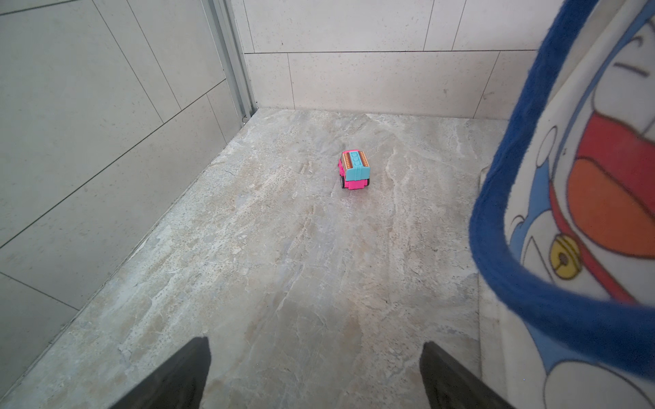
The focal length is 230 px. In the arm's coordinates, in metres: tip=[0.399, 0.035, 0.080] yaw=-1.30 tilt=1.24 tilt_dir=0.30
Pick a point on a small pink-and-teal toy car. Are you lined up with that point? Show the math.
Small pink-and-teal toy car: at (353, 164)
Spot straight below the gripper: (331, 377)
Gap right in the image ≈ 0.029 m
Gap up in the image ≈ 0.165 m
Image right, in the arm's axes = (cos(yaw), sin(yaw)) = (cos(-1.30), sin(-1.30)) = (0.267, -0.964)
Image up, in the arm's axes = (-sin(yaw), cos(yaw)) = (0.964, 0.267)
Move = gap right × image right + gap up × image up = 0.029 × (0.267, -0.964) + 0.165 × (0.964, 0.267) = (0.167, 0.016) m
New position = tip + move = (0.399, 0.035) + (0.167, 0.016) = (0.566, 0.051) m
Length of the move = √(0.167² + 0.016²) = 0.168 m
Lined up (within 0.02 m)? 0.168 ≥ 0.02, so no
